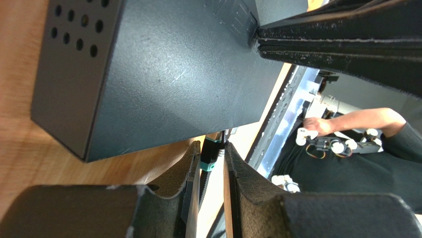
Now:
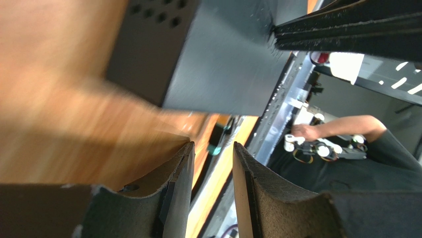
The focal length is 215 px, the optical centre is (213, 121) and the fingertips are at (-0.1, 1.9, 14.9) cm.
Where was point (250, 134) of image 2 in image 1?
[258, 134]
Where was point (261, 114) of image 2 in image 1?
[267, 114]
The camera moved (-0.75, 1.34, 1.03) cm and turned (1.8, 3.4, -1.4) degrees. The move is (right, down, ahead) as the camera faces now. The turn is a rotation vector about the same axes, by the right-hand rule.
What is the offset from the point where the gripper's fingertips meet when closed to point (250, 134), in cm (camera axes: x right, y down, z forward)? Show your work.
In image 1: (258, 134)
Lens distortion: small
Corrected for the turn = (258, 134) rotated by (-1.8, -3.4, 1.4) degrees = (245, 142)
Disparity in y = 142 - 134 = 8 px, too small to triangulate
Depth by eye ~ 36.0 cm
Right of the camera = (x - centre x) * depth / focal length = (250 - 213) * 36.0 / 215 = 6.2 cm
Down from the camera = (y - centre y) * depth / focal length = (134 - 121) * 36.0 / 215 = 2.2 cm
From the fingertips = (right, down, depth) - fingertips = (6.2, 2.2, 36.0) - (-0.1, 1.9, 14.9) = (6.3, 0.3, 21.1) cm
Between the fingers? no
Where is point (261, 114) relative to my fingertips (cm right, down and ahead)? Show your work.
In image 1: (267, 114)
Lens distortion: small
Corrected for the turn = (267, 114) rotated by (-1.8, -3.4, 1.4) degrees = (254, 122)
Disparity in y = 122 - 114 = 8 px, too small to triangulate
Depth by eye ~ 18.5 cm
Right of the camera = (x - centre x) * depth / focal length = (261 - 213) * 18.5 / 215 = 4.1 cm
Down from the camera = (y - centre y) * depth / focal length = (114 - 121) * 18.5 / 215 = -0.6 cm
From the fingertips = (right, down, depth) - fingertips = (4.1, -0.6, 18.5) - (-0.1, 1.9, 14.9) = (4.2, -2.5, 3.6) cm
Between the fingers? no
